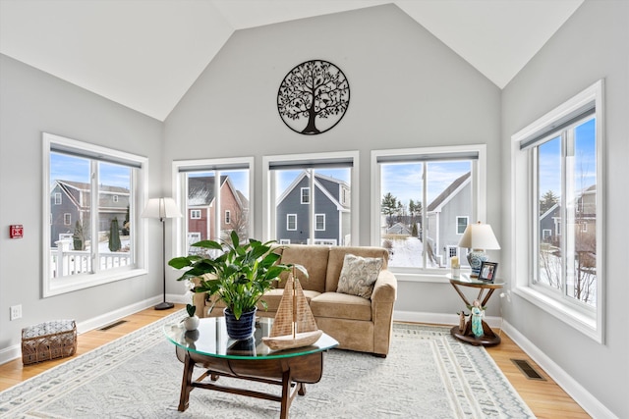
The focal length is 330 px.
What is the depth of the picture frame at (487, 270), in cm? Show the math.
Opposite edges: (490, 261), (485, 282)
Physical size: about 21.1 cm
Size in pixels = sqrt((490 - 485)^2 + (282 - 261)^2) = 22 px
Depth = focal length * physical size / size in pixels = 330 * 21.1 / 22 = 316.5 cm
